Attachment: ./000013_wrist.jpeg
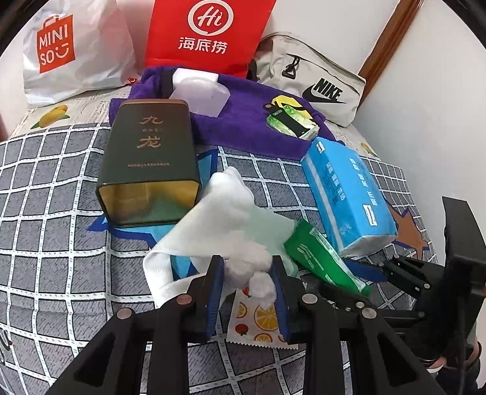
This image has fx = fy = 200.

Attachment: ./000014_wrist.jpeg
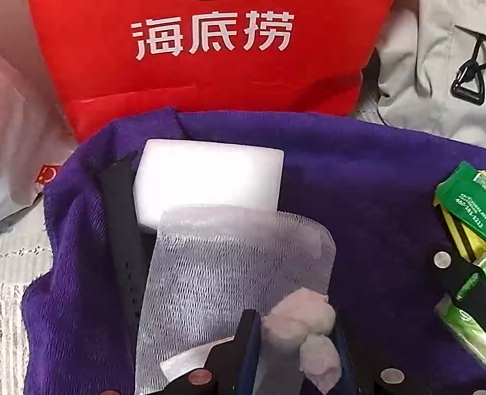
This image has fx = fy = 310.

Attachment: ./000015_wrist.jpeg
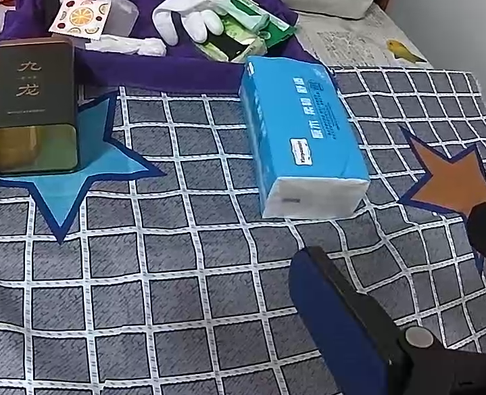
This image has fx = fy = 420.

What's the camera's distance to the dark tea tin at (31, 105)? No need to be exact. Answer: 28 centimetres.
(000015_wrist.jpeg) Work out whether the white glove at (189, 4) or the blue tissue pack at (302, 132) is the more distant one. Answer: The white glove.
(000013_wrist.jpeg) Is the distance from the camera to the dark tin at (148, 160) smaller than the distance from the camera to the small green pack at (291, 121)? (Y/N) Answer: Y.
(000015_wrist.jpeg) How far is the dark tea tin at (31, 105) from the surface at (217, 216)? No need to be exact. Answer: 17 centimetres.
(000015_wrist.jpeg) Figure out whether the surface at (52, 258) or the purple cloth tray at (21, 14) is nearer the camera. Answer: The surface at (52, 258).
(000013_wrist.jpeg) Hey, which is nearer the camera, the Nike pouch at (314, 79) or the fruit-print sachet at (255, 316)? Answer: The fruit-print sachet.
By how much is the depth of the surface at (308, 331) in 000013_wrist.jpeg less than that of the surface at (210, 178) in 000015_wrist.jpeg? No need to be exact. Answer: 31 centimetres.
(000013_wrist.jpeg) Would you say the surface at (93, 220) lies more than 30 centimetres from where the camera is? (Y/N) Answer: N.
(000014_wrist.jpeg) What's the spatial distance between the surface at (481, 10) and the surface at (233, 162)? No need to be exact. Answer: 24 centimetres.
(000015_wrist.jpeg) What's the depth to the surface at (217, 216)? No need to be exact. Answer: 34 centimetres.
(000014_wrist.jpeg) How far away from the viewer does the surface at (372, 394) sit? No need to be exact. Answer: 6 centimetres.
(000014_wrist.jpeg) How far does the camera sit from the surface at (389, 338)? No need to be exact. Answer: 14 centimetres.
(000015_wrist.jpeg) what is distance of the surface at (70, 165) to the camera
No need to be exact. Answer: 33 centimetres.
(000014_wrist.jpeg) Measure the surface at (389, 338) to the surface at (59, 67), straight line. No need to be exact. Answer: 26 centimetres.
